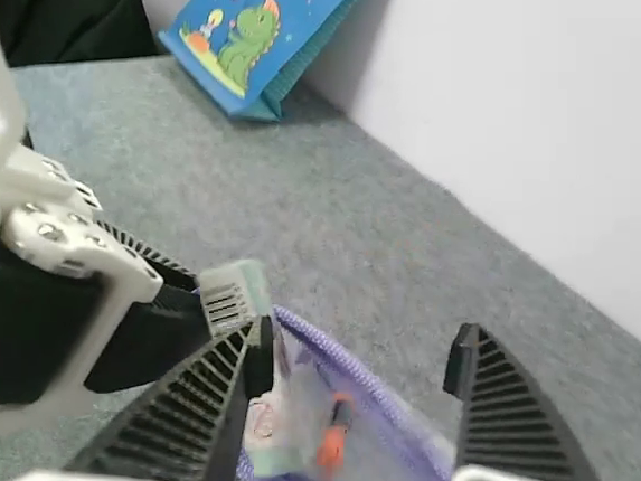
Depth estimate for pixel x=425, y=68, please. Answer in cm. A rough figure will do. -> 55 cm
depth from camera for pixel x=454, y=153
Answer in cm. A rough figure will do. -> 56 cm
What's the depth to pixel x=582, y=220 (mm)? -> 476 mm
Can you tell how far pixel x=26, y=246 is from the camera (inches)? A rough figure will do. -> 4 in
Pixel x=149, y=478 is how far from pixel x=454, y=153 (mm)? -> 530 mm
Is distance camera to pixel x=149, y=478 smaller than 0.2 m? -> yes
